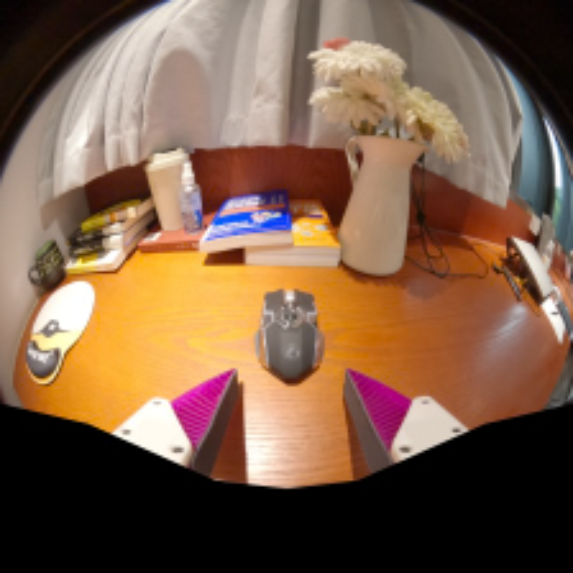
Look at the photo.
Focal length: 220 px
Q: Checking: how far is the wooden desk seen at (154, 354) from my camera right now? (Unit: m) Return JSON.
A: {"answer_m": 0.220}
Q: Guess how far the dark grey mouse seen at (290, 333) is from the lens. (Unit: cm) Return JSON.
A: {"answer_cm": 21.3}
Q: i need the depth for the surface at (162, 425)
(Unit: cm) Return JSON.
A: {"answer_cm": 7.5}
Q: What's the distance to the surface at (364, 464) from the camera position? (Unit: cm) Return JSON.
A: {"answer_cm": 13.8}
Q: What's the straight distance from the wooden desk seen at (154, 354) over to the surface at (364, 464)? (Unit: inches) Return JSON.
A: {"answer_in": 9.8}
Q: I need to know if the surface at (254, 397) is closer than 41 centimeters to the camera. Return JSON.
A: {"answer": true}
